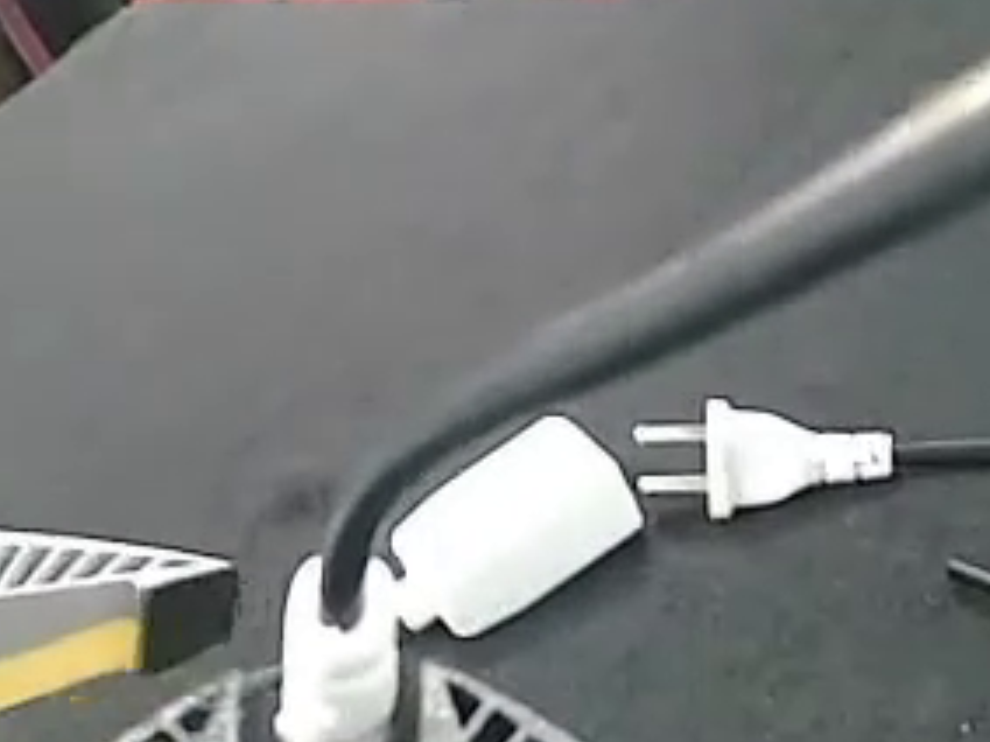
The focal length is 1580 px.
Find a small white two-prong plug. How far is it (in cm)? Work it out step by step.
Location: (760, 456)
Edge pixels: (752, 409), (775, 501)
Apparent span = sqrt((775 - 752)^2 + (501 - 409)^2) = 95 px
True span ≈ 2.0 cm
Distance = focal length * true span / apparent span = 1580 * 2.0 / 95 = 33.3 cm
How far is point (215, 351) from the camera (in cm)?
49.6
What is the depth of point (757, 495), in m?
0.345
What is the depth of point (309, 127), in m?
0.600
